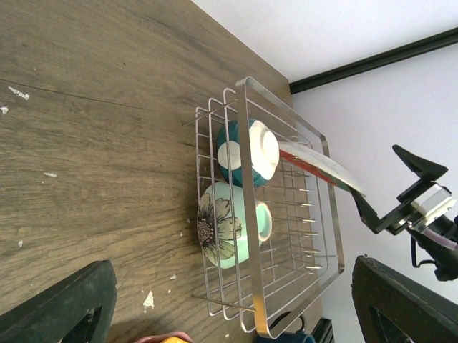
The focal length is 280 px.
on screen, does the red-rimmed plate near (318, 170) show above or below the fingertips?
Above.
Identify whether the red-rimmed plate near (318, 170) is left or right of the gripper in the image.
Right.
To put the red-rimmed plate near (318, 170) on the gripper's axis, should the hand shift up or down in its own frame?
Down.
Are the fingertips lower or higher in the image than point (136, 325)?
Higher.
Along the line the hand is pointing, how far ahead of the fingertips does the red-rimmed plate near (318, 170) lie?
Approx. 37.1 centimeters.
